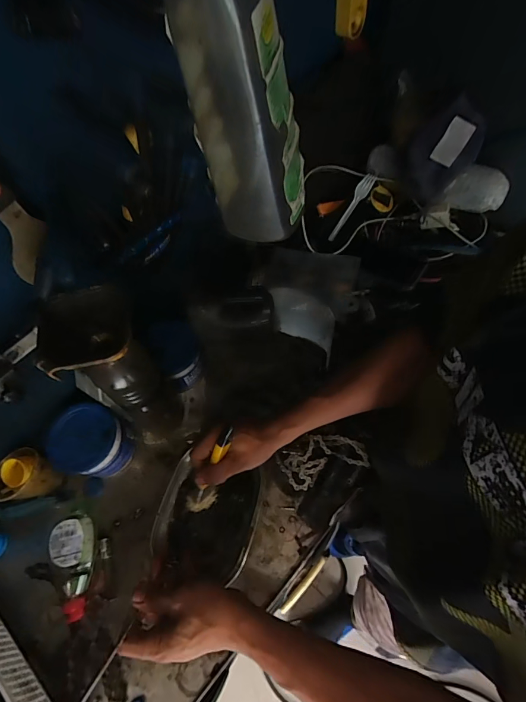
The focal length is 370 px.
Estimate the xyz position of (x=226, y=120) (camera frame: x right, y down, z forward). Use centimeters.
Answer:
(-2.4, -15.1, 24.3)

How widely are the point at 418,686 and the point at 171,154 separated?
569 millimetres

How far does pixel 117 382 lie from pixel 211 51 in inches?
13.96

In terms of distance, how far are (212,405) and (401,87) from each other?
0.645 meters

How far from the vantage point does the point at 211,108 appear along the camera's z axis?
0.226 meters

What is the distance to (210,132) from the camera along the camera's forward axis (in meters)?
0.232

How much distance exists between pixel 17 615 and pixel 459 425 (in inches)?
26.39

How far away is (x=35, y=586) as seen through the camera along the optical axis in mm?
568

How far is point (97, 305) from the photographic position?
415mm

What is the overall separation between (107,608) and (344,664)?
36.3 centimetres

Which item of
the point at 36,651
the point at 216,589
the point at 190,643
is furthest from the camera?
the point at 36,651

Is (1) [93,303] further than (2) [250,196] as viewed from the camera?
Yes

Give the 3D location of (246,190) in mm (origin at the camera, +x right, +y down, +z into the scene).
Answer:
(-12, -122, 283)

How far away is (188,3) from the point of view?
17.3cm

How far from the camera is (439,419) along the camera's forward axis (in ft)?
1.142

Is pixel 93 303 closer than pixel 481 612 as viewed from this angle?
No

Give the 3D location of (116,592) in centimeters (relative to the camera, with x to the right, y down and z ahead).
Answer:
(-21.8, 35.8, 55.0)

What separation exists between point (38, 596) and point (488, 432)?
66.1cm

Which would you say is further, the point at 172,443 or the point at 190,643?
the point at 172,443

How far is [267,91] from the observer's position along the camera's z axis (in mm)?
185

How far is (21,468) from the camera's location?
0.546m

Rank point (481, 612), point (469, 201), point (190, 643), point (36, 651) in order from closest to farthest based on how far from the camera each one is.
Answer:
point (481, 612), point (190, 643), point (36, 651), point (469, 201)

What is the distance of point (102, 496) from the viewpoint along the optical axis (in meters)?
0.604
